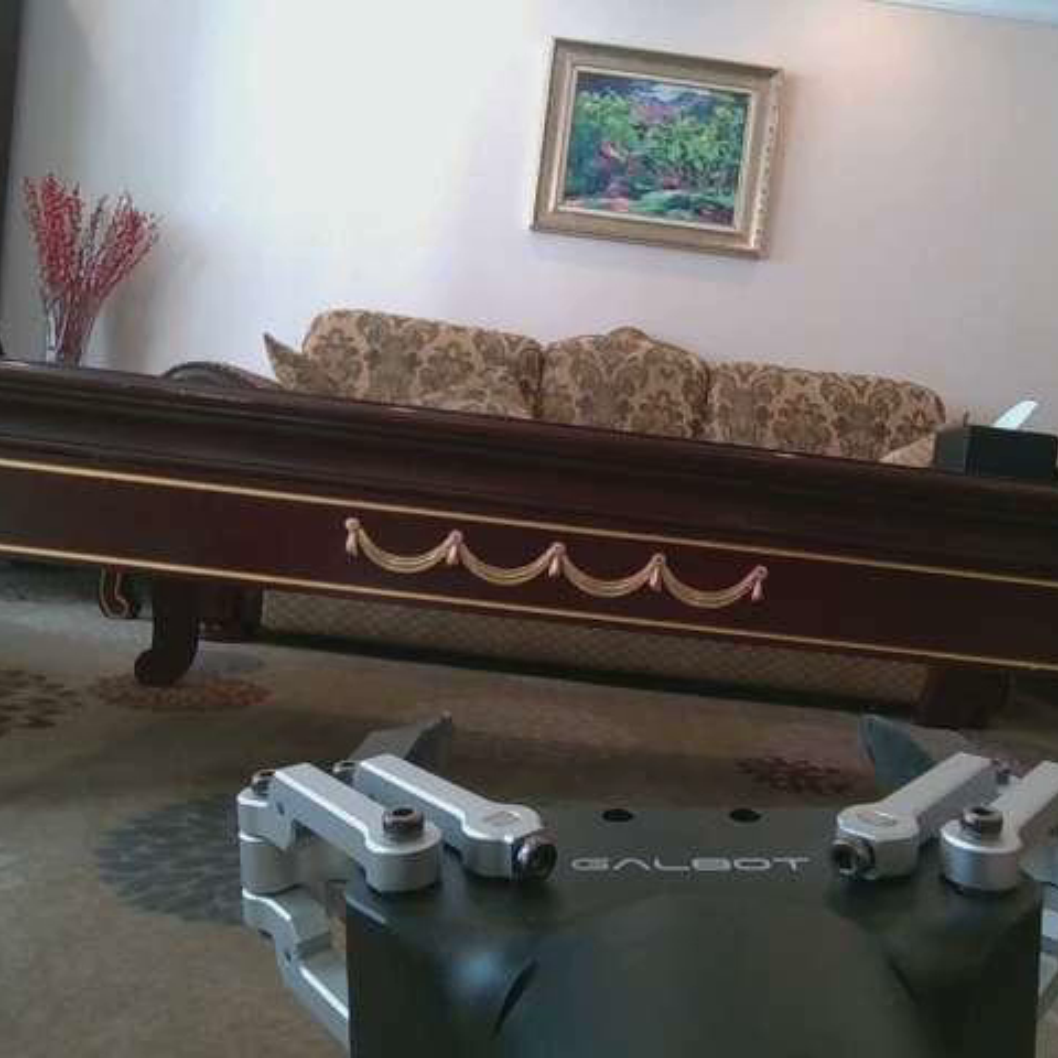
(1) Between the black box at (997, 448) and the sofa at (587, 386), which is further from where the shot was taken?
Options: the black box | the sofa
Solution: the sofa
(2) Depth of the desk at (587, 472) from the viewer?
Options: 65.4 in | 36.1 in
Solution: 36.1 in
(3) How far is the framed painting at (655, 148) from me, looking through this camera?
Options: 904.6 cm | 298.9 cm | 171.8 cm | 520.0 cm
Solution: 298.9 cm
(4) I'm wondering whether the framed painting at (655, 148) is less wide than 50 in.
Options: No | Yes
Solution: Yes
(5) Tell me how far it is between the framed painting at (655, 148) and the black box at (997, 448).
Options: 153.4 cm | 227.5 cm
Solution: 227.5 cm
